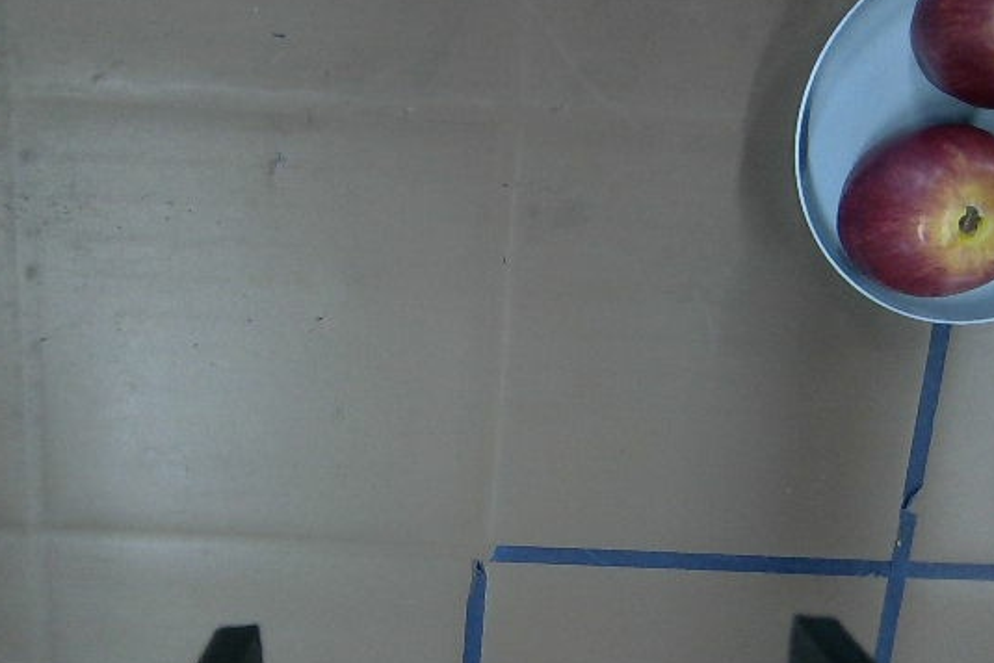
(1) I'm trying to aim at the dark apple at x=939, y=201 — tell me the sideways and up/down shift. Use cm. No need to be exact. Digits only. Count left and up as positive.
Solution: (-20, 9)
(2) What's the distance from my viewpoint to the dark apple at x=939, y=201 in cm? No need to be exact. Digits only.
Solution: 37
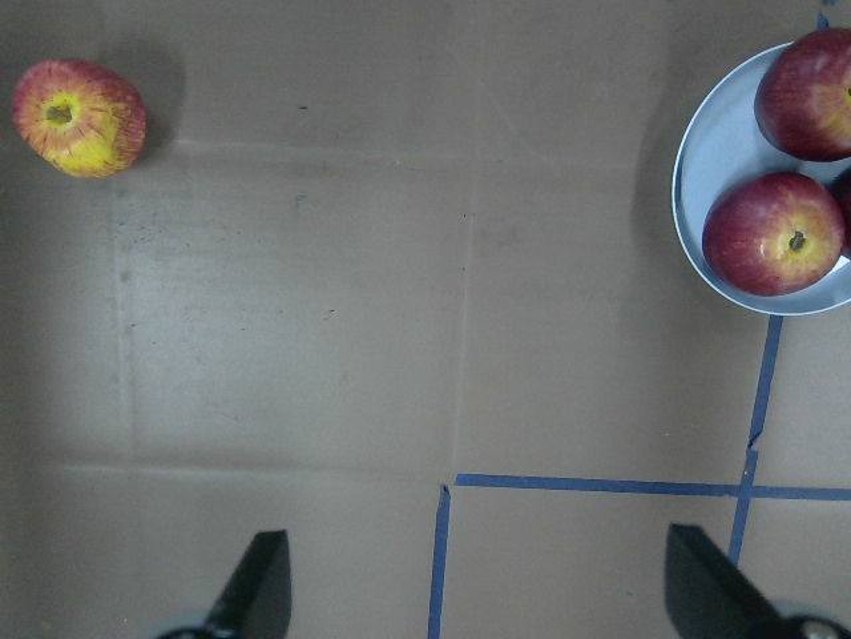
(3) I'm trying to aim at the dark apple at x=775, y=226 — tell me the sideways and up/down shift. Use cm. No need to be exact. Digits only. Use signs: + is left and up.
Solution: (-20, 9)
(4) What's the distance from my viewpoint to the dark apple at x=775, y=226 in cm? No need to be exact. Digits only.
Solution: 37
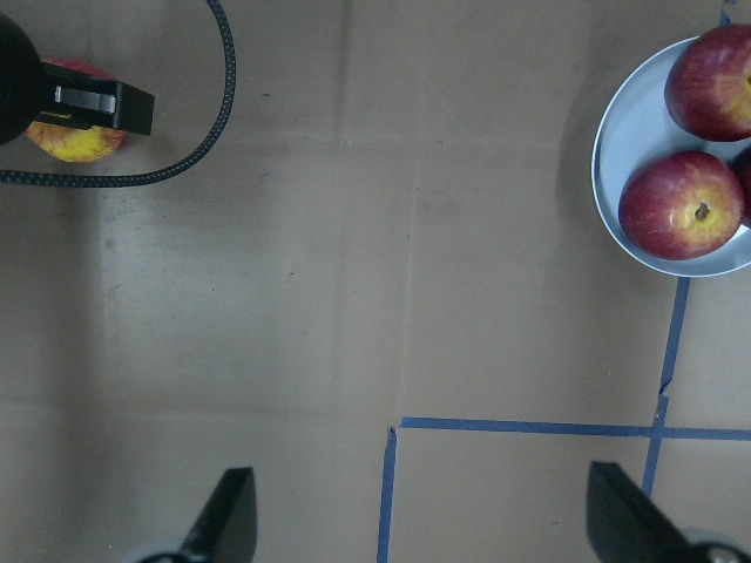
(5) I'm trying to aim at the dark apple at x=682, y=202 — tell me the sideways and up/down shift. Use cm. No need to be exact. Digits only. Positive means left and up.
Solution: (-20, 9)
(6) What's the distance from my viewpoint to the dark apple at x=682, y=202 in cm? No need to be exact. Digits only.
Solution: 37
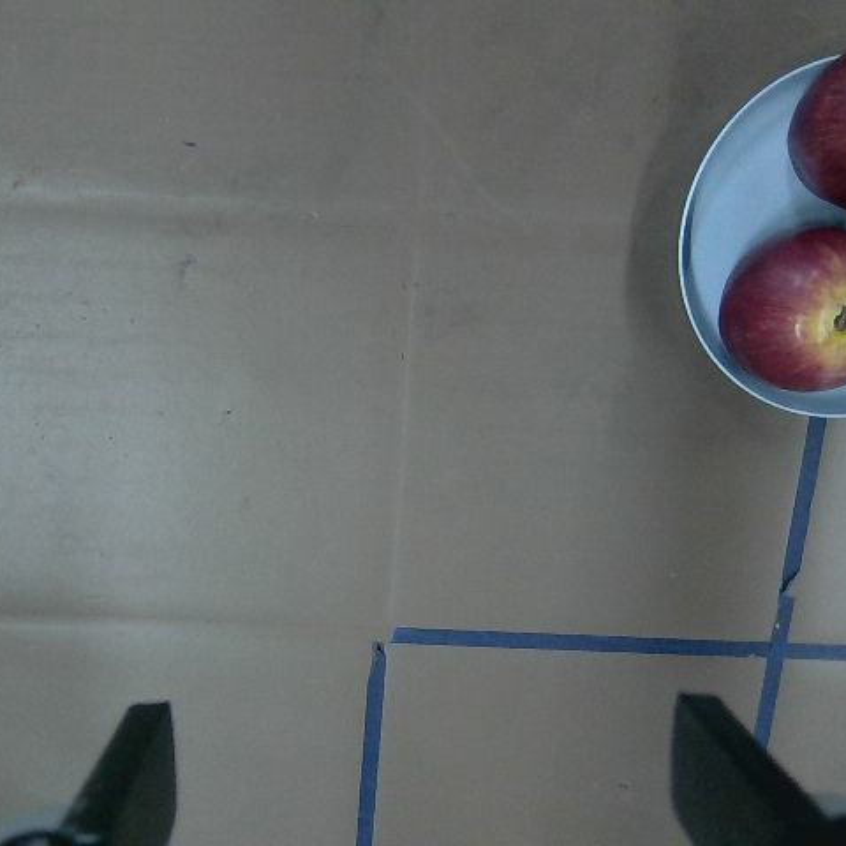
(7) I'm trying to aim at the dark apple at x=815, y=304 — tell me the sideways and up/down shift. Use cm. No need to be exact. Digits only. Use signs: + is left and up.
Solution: (-20, 9)
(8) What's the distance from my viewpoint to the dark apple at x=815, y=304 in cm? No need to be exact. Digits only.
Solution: 37
